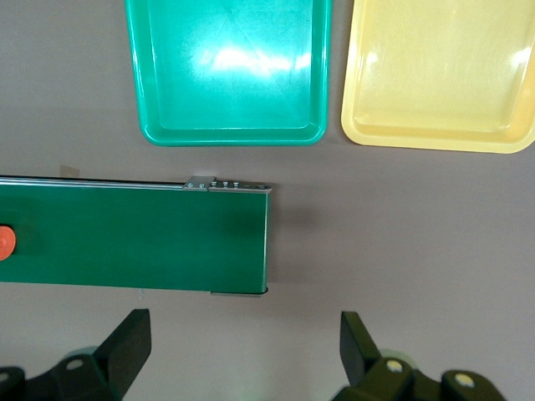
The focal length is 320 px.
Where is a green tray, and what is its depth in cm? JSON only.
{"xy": [227, 70], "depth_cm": 43.3}
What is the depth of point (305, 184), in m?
0.479
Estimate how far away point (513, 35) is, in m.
0.410
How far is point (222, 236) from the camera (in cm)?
43.7
